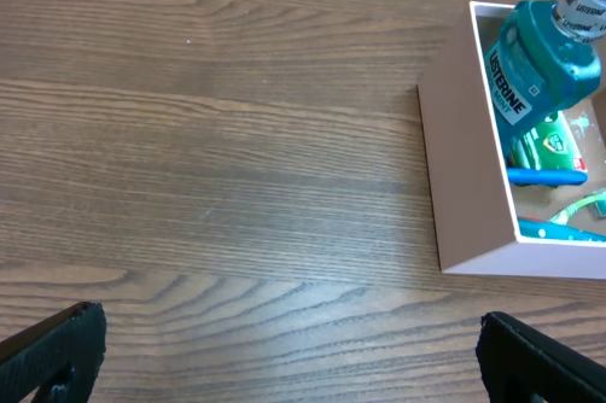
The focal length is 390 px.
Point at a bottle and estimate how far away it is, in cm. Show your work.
Pixel: (542, 59)
Edge pixels: (526, 0), (594, 90)
Apparent size = sqrt((594 - 526)**2 + (90 - 0)**2) = 113 px
Physical size ~ 7.3 cm
Distance = focal length * physical size / apparent size = 390 * 7.3 / 113 = 25.2 cm
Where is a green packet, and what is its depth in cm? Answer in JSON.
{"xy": [545, 150], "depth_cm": 33.4}
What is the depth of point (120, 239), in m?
0.302
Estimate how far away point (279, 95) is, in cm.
36.6
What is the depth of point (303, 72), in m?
0.378
